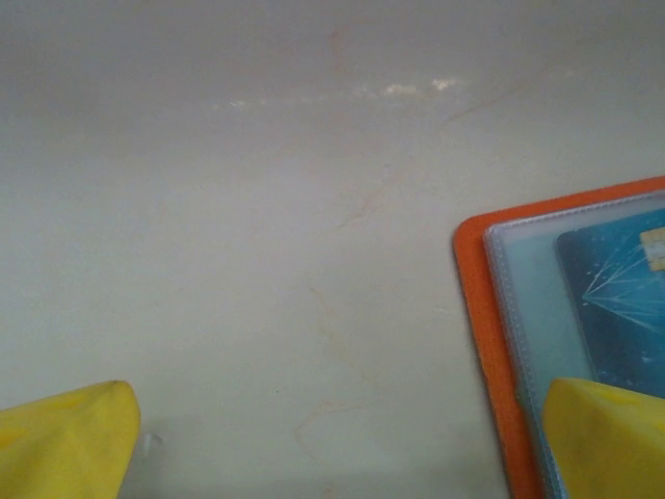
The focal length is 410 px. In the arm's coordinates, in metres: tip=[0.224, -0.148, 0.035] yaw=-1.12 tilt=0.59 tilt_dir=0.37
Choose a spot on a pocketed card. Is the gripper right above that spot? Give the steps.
Pocketed card: pixel (613, 260)
Going straight down, the gripper lands at: (335, 383)
Offset right in the image ≈ 0.078 m
Offset up in the image ≈ 0.032 m
Image right, in the arm's axes = (cos(yaw), sin(yaw)) = (cos(-1.12), sin(-1.12)) = (0.436, -0.900)
Image up, in the arm's axes = (-sin(yaw), cos(yaw)) = (0.900, 0.436)
Move = offset right · image right + offset up · image up = 0.078 · (0.436, -0.900) + 0.032 · (0.900, 0.436) = (0.063, -0.056) m
Goal = tip + move = (0.224, -0.148) + (0.063, -0.056) = (0.287, -0.204) m
Distance to move = √(0.063² + (-0.056)²) = 0.084 m
Lined up (within 0.02 m)? 0.084 ≥ 0.02, so no
